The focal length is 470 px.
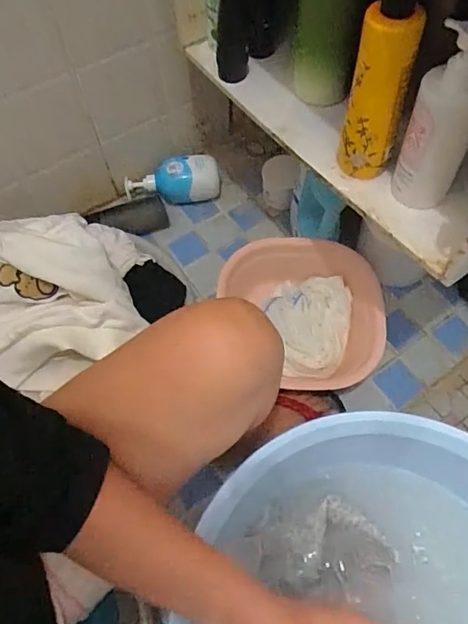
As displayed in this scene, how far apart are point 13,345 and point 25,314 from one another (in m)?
0.05

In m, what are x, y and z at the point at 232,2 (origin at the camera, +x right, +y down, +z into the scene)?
(-0.003, -0.440, 0.639)

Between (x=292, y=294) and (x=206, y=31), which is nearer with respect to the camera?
(x=206, y=31)

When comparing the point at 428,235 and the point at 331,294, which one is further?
the point at 331,294

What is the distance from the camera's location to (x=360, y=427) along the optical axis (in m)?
0.49

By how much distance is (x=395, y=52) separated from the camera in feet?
1.44

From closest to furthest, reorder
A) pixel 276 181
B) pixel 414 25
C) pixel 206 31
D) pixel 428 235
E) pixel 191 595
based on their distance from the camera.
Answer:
pixel 191 595, pixel 414 25, pixel 428 235, pixel 206 31, pixel 276 181

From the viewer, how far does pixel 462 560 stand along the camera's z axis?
0.51 meters

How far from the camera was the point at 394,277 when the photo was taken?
0.91m

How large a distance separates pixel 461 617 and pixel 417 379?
0.41m

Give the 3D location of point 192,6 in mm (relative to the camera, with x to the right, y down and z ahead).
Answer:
(-62, -458, 676)

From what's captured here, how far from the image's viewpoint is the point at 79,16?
636 mm

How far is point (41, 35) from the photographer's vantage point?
64.0 centimetres

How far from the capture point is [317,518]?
523mm

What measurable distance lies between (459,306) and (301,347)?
1.065 ft

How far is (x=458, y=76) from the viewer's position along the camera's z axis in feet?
1.44

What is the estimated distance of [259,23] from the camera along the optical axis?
65.2 cm

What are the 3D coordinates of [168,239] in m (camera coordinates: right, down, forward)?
(-0.137, -0.152, 0.965)

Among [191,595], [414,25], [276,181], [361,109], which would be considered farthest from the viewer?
[276,181]

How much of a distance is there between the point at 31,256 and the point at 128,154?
19.08 inches

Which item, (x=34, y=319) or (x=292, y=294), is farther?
(x=292, y=294)

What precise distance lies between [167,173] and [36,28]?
35.9 centimetres

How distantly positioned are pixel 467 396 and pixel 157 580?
0.66m
